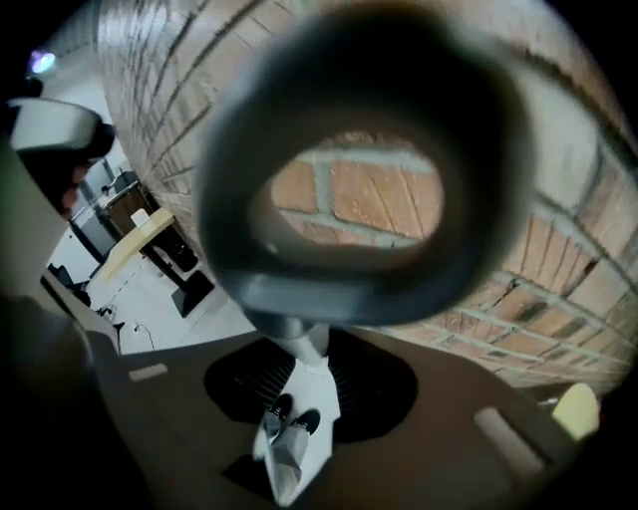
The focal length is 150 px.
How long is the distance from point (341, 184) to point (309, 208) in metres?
0.045

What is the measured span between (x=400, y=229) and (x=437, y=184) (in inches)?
1.70

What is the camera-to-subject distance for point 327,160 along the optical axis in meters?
0.100

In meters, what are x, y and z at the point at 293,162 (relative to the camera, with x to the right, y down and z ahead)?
(-0.021, -0.076, 0.115)

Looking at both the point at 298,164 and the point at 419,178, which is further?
the point at 298,164

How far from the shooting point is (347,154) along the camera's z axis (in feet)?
0.296

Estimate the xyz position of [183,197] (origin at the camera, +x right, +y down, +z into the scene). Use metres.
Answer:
(-0.424, -0.172, 0.363)

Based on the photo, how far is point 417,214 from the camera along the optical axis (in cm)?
9.3

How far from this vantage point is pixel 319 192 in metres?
0.124

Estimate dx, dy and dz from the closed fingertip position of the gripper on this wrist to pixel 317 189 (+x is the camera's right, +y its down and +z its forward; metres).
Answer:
(0.006, -0.107, 0.017)

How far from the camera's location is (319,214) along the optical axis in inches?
5.60

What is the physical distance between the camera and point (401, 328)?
0.207m

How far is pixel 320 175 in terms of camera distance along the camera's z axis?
0.112 meters

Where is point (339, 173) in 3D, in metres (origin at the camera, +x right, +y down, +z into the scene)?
(0.015, -0.058, 0.103)

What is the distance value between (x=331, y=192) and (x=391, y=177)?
0.049 m

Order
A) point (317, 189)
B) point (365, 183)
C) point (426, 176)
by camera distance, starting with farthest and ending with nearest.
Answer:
point (317, 189) → point (365, 183) → point (426, 176)

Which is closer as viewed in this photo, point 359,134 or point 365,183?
point 359,134

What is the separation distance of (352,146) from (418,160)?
0.042m

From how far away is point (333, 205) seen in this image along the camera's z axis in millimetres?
126

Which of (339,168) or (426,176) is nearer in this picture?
(426,176)

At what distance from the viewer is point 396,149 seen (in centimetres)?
7.3

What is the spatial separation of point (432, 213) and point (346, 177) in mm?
65

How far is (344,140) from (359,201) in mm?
45

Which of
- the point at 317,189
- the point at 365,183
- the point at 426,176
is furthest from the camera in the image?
the point at 317,189

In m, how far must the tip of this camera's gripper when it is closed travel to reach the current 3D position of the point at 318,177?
0.114
